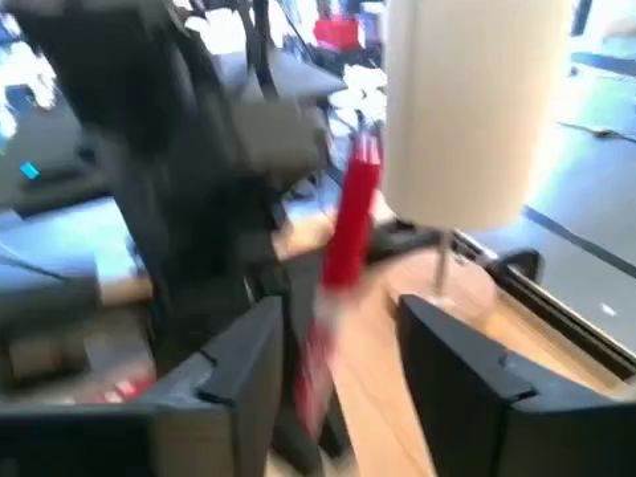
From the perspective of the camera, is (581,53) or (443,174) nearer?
(443,174)

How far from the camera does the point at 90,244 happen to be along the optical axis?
233.5 centimetres

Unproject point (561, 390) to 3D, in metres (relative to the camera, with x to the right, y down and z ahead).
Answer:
(0.035, 0.022, 0.062)

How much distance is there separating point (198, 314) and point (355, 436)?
34.0 cm

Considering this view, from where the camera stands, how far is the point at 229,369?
0.07 m

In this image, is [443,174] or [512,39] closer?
[512,39]

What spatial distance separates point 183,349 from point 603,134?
11.622 ft

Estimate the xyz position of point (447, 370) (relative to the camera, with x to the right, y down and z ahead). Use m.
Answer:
(0.023, 0.023, 0.076)

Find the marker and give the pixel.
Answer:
[345, 239]

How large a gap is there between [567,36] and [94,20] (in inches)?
14.32

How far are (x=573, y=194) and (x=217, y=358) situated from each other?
2.76 m

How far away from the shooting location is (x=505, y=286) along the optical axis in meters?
0.60

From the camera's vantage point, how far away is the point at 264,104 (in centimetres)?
16.4

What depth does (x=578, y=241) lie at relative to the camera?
2.08 m

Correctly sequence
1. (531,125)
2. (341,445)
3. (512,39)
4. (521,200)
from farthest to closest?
(521,200)
(531,125)
(512,39)
(341,445)

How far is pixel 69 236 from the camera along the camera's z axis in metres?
2.41

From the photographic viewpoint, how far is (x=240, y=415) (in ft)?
0.21

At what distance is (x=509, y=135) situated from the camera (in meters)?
0.39
